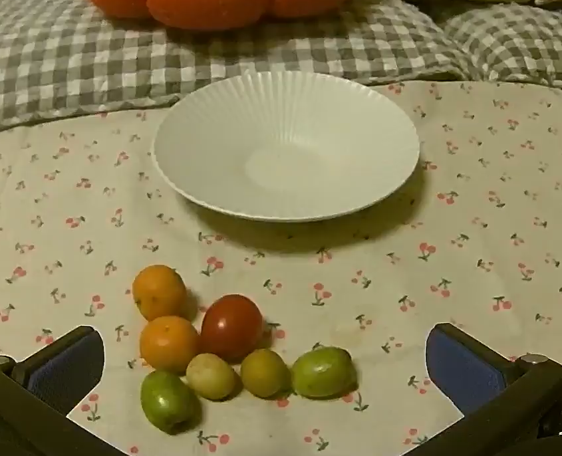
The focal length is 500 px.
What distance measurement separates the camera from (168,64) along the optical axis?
48.1cm

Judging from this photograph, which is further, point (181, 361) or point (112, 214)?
point (112, 214)

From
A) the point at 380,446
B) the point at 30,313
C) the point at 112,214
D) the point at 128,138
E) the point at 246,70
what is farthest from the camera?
the point at 246,70

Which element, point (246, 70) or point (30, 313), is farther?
point (246, 70)

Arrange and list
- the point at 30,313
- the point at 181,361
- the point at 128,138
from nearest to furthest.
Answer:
the point at 181,361
the point at 30,313
the point at 128,138

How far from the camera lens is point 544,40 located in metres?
0.531

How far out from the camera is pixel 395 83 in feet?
1.598

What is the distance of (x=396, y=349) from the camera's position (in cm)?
28.5

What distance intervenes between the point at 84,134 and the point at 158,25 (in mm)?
152

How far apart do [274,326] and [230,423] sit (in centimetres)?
7.1

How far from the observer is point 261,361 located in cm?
26.0

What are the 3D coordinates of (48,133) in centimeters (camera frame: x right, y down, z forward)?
(-23.9, -9.6, 46.4)

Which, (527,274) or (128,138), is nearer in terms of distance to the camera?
(527,274)

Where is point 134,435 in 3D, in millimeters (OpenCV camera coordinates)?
(-80, 115, 247)

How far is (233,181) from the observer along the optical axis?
0.389m

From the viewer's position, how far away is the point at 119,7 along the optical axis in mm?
478

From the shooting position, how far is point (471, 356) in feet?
0.346

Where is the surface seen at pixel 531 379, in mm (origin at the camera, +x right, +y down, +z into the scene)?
(46, 28, 80)

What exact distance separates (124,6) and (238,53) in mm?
136

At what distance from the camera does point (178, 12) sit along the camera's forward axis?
17.82 inches

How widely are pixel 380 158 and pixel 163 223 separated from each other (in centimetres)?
17.7

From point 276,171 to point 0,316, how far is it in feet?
0.802

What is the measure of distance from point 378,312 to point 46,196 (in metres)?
0.291
